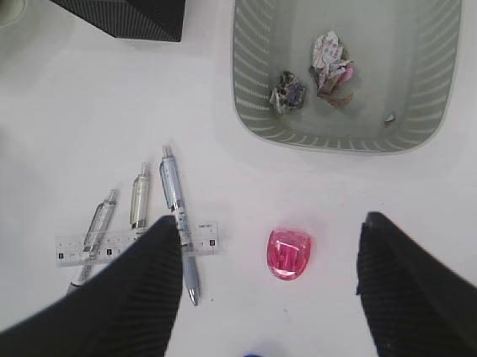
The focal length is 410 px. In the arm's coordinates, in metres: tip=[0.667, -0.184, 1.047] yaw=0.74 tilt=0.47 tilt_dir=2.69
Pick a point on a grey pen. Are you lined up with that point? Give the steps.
Grey pen: at (169, 173)
Going straight down, the gripper lands at: (315, 169)
Offset right in the image ~ -0.136 m
Offset up in the image ~ -0.004 m
Image right, in the arm's axes = (cos(yaw), sin(yaw)) = (cos(0.74), sin(0.74)) = (0.738, 0.674)
Image up, in the arm's axes = (-sin(yaw), cos(yaw)) = (-0.674, 0.738)
Move = offset right * image right + offset up * image up = -0.136 * (0.738, 0.674) + (-0.004) * (-0.674, 0.738) = (-0.098, -0.095) m
New position = tip + move = (0.667, -0.184) + (-0.098, -0.095) = (0.569, -0.279) m
Length of the move = sqrt((-0.098)**2 + (-0.095)**2) = 0.136 m
Lined up (within 0.02 m)? 0.136 >= 0.02, so no
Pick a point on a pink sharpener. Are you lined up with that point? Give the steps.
Pink sharpener: at (289, 247)
Going straight down, the gripper lands at: (315, 169)
Offset right in the image ~ -0.022 m
Offset up in the image ~ -0.066 m
Image right, in the arm's axes = (cos(yaw), sin(yaw)) = (cos(0.74), sin(0.74)) = (0.738, 0.674)
Image up, in the arm's axes = (-sin(yaw), cos(yaw)) = (-0.674, 0.738)
Move = offset right * image right + offset up * image up = -0.022 * (0.738, 0.674) + (-0.066) * (-0.674, 0.738) = (0.028, -0.064) m
New position = tip + move = (0.667, -0.184) + (0.028, -0.064) = (0.695, -0.248) m
Length of the move = sqrt(0.028**2 + (-0.064)**2) = 0.070 m
Lined up (within 0.02 m)? 0.070 >= 0.02, so no
